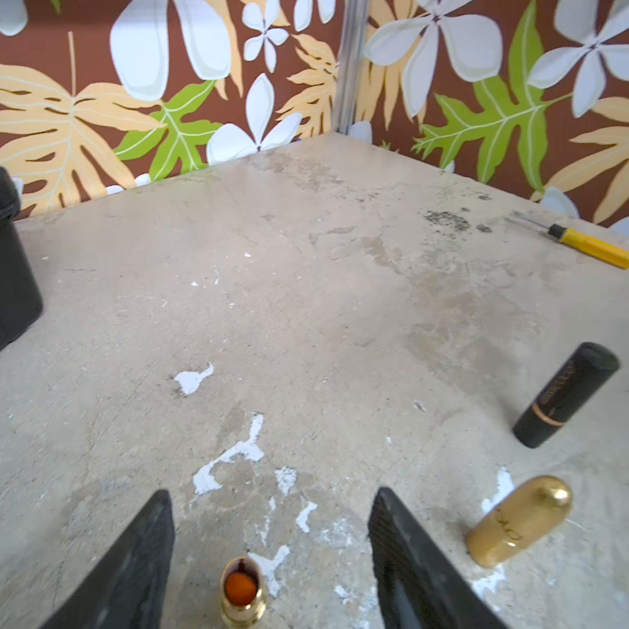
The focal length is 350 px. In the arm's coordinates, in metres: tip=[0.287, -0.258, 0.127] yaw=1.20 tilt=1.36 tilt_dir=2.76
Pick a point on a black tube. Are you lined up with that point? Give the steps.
Black tube: at (593, 363)
Going straight down, the gripper lands at: (271, 583)
Error right in the picture ≈ 0.174 m
Error up in the picture ≈ 0.089 m
Picture right, in the arm's axes = (cos(yaw), sin(yaw)) = (cos(1.20), sin(1.20)) = (0.362, 0.932)
Picture up, in the arm's axes = (-sin(yaw), cos(yaw)) = (-0.932, 0.362)
Move = error right × picture right + error up × picture up = 0.174 × (0.362, 0.932) + 0.089 × (-0.932, 0.362) = (-0.020, 0.194) m
Target = tip + move = (0.287, -0.258) + (-0.020, 0.194) = (0.267, -0.064) m
Distance to move = √((-0.020)² + 0.194²) = 0.195 m
Lined up (within 0.02 m)? 0.195 ≥ 0.02, so no
